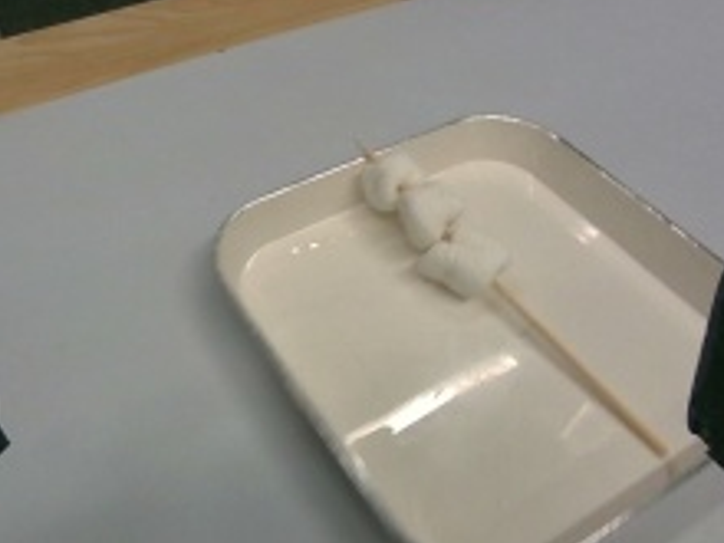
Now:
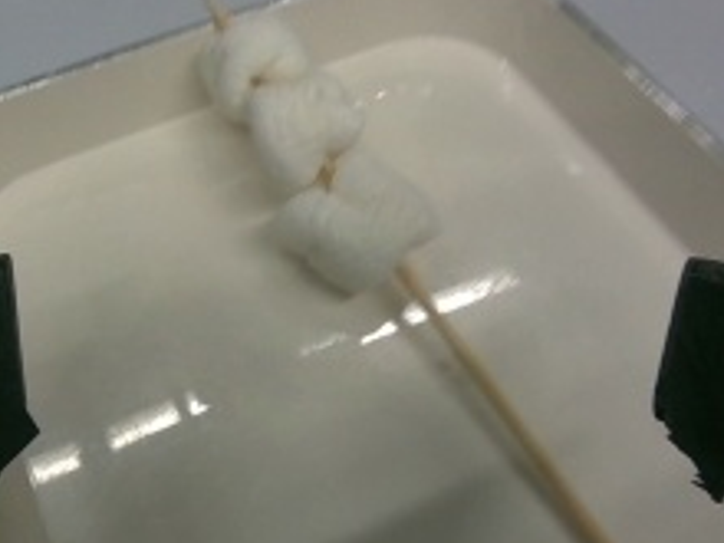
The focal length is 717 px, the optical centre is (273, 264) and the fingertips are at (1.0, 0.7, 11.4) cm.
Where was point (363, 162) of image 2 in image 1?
[468, 227]
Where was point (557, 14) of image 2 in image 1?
[558, 144]
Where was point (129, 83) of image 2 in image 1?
[323, 191]
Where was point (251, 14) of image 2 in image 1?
[389, 151]
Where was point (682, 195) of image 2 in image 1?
[643, 243]
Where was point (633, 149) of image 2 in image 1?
[612, 218]
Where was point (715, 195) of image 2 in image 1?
[662, 242]
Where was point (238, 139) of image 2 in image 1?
[385, 221]
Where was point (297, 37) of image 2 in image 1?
[416, 163]
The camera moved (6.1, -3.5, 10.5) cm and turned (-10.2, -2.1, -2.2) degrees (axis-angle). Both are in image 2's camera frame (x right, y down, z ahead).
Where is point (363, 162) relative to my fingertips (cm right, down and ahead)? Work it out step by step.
Same point in image 1: (468, 227)
Lens distortion: small
Corrected for the turn = (468, 227) rotated by (10.2, 2.1, 2.2) degrees = (506, 104)
Parallax in x = 506 − 363 = 143 px
Pixels from centre = 506 − 273 = 233 px
Depth = (focal length × move right − pixels from centre × move ahead) ÷ parallax = (717 × 6.1 − 233 × 10.5) ÷ 143 = (4373.7 − 2446.5) ÷ 143 = 1927.2 ÷ 143 = 13.5 cm
Right of the camera = (x − centre x) × depth ÷ focal length = (363 − 273) × 13.5 ÷ 717 = 1.7 cm
Down from the camera = (y − centre y) × depth ÷ focal length = (162 − 264) × 13.5 ÷ 717 = -1.9 cm
From the fingertips = (right, down, depth) − fingertips = (1.7, -1.9, 13.5) − (1.0, 0.7, 11.4) = (0.7, -2.6, 2.1) cm
Between the fingers? no
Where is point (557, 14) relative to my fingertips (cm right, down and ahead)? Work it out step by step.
Same point in image 1: (558, 144)
Lens distortion: small
Corrected for the turn = (558, 144) rotated by (10.2, 2.1, 2.2) degrees = (610, 17)
Parallax in x = 610 − 557 = 53 px
Pixels from centre = 610 − 273 = 337 px
Depth = (focal length × move right − pixels from centre × move ahead) ÷ parallax = (717 × 6.1 − 337 × 10.5) ÷ 53 = (4373.7 − 3538.5) ÷ 53 = 835.2 ÷ 53 = 15.8 cm
Right of the camera = (x − centre x) × depth ÷ focal length = (557 − 273) × 15.8 ÷ 717 = 6.3 cm
Down from the camera = (y − centre y) × depth ÷ focal length = (14 − 264) × 15.8 ÷ 717 = -5.5 cm
From the fingertips = (right, down, depth) − fingertips = (6.3, -5.5, 15.8) − (1.0, 0.7, 11.4) = (5.3, -6.2, 4.4) cm
Between the fingers? no
